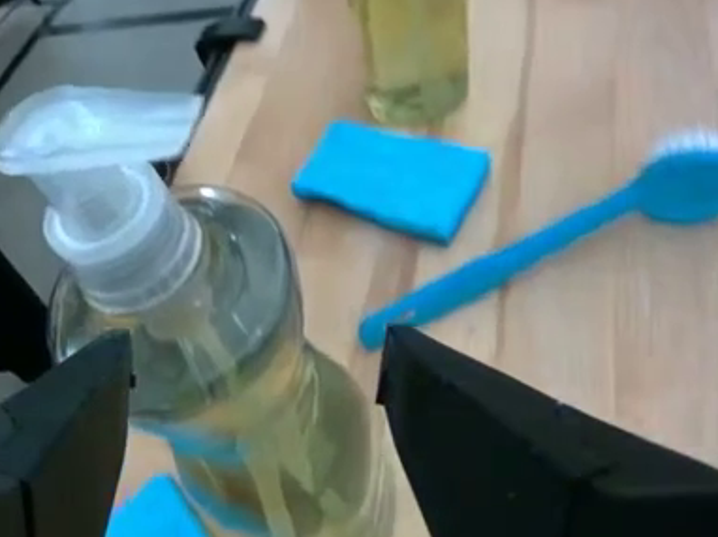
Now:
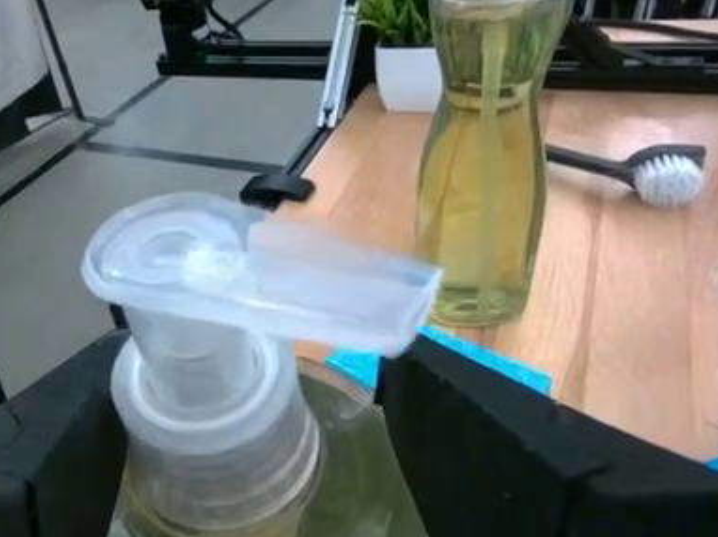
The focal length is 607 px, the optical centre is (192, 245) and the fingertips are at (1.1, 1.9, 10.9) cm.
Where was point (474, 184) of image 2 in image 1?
out of view
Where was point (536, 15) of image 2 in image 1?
out of view
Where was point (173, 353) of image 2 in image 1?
[77, 201]
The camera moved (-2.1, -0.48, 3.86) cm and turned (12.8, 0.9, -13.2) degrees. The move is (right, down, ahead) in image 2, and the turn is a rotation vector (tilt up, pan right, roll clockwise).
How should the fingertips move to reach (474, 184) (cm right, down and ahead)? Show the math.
Same point in image 1: out of view, so can't triangulate
Depth: about 32.2 cm
Right of the camera = (x - centre x) * depth / focal length = (474 - 192) * 32.2 / 607 = 15.0 cm
Down from the camera = (y - centre y) * depth / focal length = (184 - 245) * 32.2 / 607 = -3.2 cm
From the fingertips = (right, down, depth) - fingertips = (15.0, -3.2, 32.2) - (1.1, 1.9, 10.9) = (13.9, -5.1, 21.3) cm
Is that point where the fingertips would close? no
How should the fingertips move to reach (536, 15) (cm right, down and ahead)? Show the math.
Same point in image 1: out of view, so can't triangulate
Depth: about 27.1 cm
Right of the camera: about 15.6 cm
Down from the camera: about -10.4 cm
From the fingertips = (right, down, depth) - fingertips = (15.6, -10.4, 27.1) - (1.1, 1.9, 10.9) = (14.5, -12.3, 16.2) cm
Is that point where the fingertips would close? no
